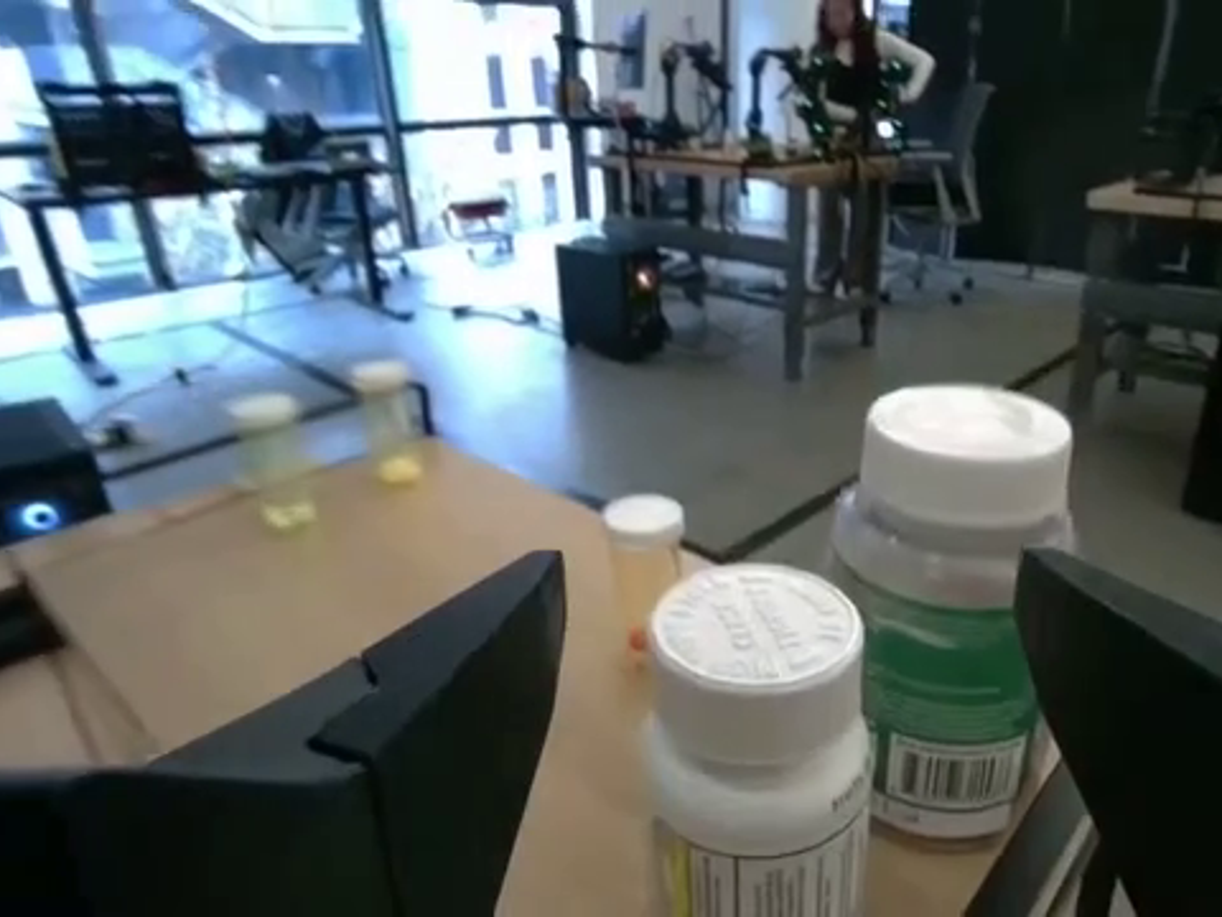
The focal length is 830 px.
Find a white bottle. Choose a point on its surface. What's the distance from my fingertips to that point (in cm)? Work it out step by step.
Where the fingertips would meet: pixel (814, 591), depth: about 10.9 cm
White bottle: pixel (752, 734), depth: about 14.5 cm
Ahead = object depth - fingertip depth = 14.5 - 10.9 = 3.6 cm
Right of the fingertips: about -0.7 cm
Down from the fingertips: about 3.1 cm
Distance = sqrt(ahead^2 + right^2 + down^2) = sqrt(3.6^2 + (-0.7)^2 + 3.1^2) = 4.8 cm
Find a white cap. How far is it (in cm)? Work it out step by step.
Position in the image: (757, 627)
Opposite edges: (653, 664), (859, 664)
Span in pixels = 859 - 653 = 206 px
True span: about 3.7 cm
Depth = focal length * true span / span in pixels = 830 * 3.7 / 206 = 14.9 cm
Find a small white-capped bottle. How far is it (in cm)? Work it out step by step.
Position in the image: (266, 411)
Opposite edges: (260, 396), (288, 528)
Span in pixels = sqrt((288 - 260)^2 + (528 - 396)^2) = 135 px
True span: about 6.3 cm
Depth = focal length * true span / span in pixels = 830 * 6.3 / 135 = 38.7 cm
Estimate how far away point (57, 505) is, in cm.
164.6
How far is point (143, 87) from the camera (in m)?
3.180
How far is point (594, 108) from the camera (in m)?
4.152
